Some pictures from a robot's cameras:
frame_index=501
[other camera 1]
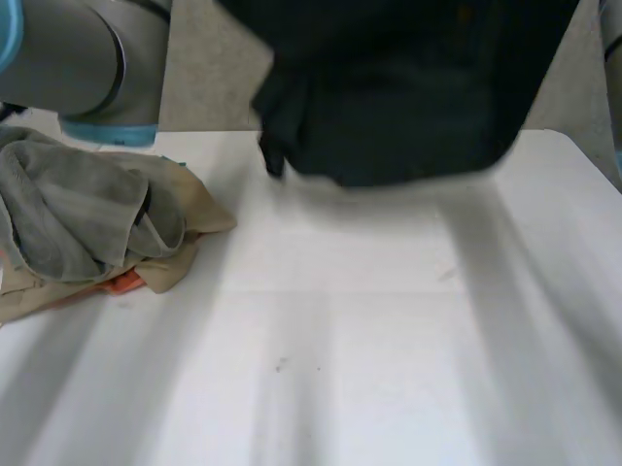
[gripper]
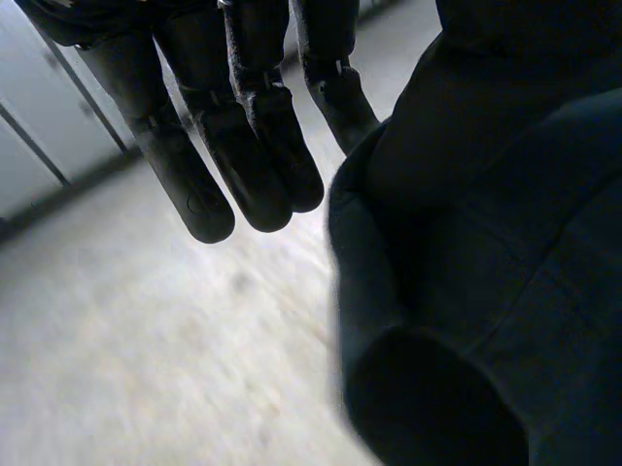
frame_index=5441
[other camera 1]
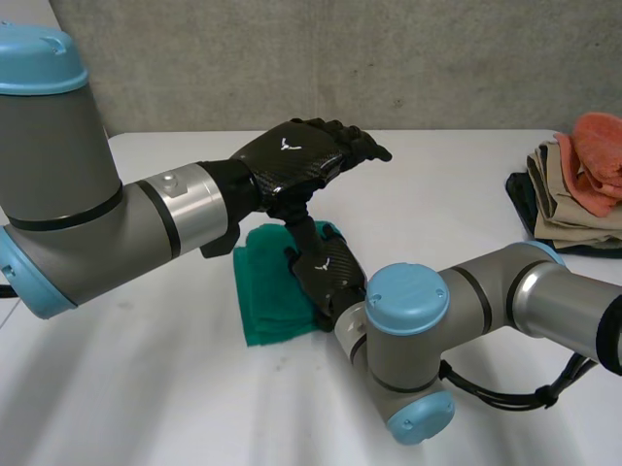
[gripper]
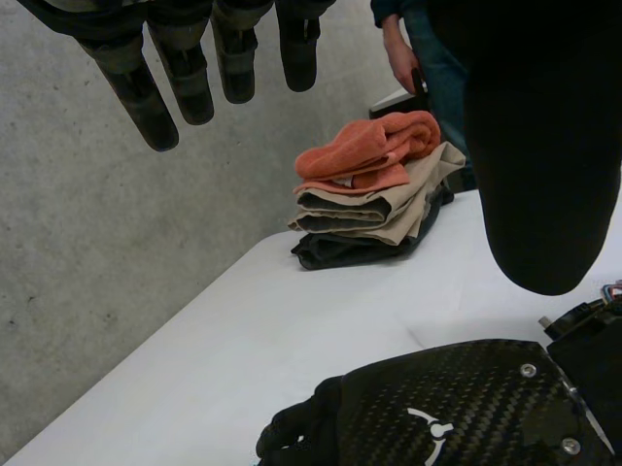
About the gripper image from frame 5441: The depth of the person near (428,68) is 105.5 centimetres.
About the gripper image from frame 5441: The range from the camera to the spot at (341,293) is 54.8 centimetres.
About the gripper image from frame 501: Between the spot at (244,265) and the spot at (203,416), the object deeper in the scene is the spot at (244,265).
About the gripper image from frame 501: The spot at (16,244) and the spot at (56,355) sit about 55.8 centimetres from each other.
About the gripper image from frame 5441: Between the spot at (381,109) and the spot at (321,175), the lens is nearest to the spot at (321,175).
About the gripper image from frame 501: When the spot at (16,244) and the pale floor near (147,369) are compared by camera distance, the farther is the spot at (16,244).
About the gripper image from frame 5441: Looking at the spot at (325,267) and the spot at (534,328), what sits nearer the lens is the spot at (534,328).
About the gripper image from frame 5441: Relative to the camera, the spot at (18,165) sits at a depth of 56.6 centimetres.
